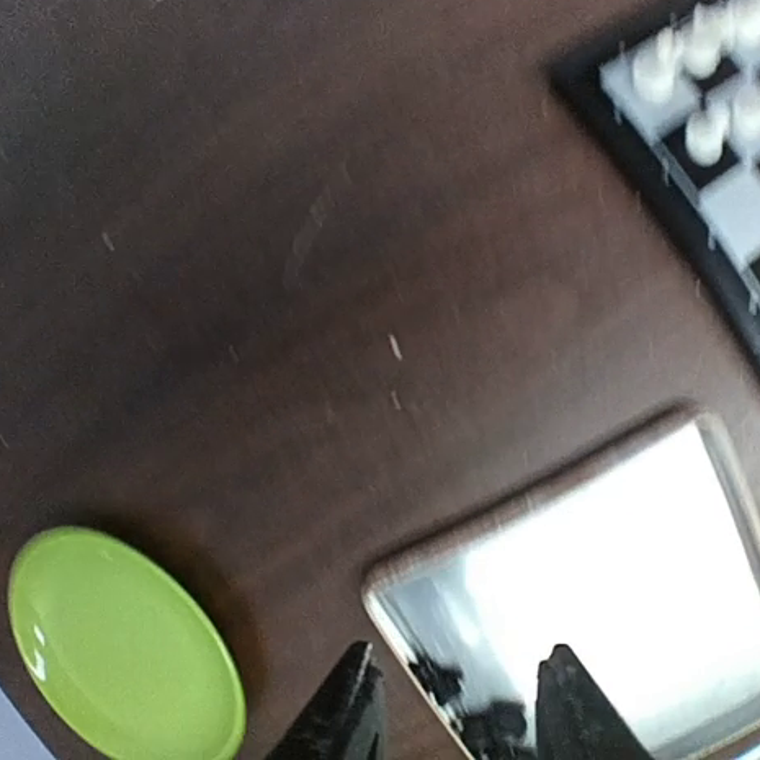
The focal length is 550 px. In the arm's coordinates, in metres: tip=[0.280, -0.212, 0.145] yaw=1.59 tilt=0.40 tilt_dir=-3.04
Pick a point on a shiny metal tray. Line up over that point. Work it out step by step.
Shiny metal tray: pixel (633, 559)
Where the gripper would land: (472, 502)
Offset right in the image: about 0.071 m
Offset up in the image: about -0.027 m
Image right, in the arm's axes = (cos(yaw), sin(yaw)) = (cos(1.59), sin(1.59)) = (-0.019, 1.000)
Image up, in the arm's axes = (-sin(yaw), cos(yaw)) = (-1.000, -0.019)
Move = offset right * image right + offset up * image up = 0.071 * (-0.019, 1.000) + (-0.027) * (-1.000, -0.019) = (0.026, 0.072) m
Goal = tip + move = (0.280, -0.212) + (0.026, 0.072) = (0.306, -0.140) m
Distance to move = sqrt(0.026^2 + 0.072^2) = 0.077 m
Lined up before the move (within 0.02 m)? 0.077 >= 0.02, so no
